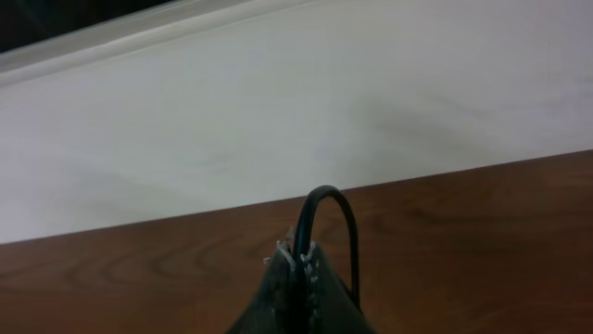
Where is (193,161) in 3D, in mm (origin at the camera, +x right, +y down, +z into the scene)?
(-174, -6, 520)

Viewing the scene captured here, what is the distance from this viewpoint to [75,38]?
0.388m

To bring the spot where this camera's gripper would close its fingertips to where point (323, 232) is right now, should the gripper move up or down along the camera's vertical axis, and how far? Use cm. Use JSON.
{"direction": "down", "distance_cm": 8.5}

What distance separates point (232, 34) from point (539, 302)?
0.525m

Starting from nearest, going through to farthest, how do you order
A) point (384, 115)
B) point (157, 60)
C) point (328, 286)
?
point (328, 286)
point (157, 60)
point (384, 115)

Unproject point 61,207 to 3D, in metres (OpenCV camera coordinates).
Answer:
(-0.481, 0.087, 0.617)

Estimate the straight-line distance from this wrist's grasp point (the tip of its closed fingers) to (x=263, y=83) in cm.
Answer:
34.7

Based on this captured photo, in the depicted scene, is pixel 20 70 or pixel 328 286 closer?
pixel 328 286

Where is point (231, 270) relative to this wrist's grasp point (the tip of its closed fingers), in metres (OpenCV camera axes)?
(-0.112, 0.152, 0.441)

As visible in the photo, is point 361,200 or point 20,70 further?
point 361,200

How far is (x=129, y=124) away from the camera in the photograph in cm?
45.7

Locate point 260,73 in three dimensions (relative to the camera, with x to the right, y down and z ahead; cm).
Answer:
(-4.3, -12.1, 39.6)

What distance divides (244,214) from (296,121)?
0.248 metres

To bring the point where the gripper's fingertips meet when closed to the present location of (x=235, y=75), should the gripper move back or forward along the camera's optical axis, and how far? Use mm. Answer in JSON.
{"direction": "forward", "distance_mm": 303}

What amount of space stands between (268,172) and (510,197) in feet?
1.351

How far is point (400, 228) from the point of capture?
509 mm

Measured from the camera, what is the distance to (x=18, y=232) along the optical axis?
2.261 feet

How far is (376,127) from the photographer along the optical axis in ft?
1.538

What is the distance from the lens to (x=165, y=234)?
2.049 feet

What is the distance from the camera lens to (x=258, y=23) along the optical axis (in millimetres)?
348

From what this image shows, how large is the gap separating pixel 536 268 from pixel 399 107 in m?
0.299

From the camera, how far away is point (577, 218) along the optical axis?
451 mm

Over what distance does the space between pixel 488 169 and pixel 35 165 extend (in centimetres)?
80.4

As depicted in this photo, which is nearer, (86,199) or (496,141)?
(496,141)

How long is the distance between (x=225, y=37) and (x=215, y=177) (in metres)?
0.269

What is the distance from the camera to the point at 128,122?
0.454m

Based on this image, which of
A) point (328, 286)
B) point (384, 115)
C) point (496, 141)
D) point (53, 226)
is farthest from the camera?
point (53, 226)
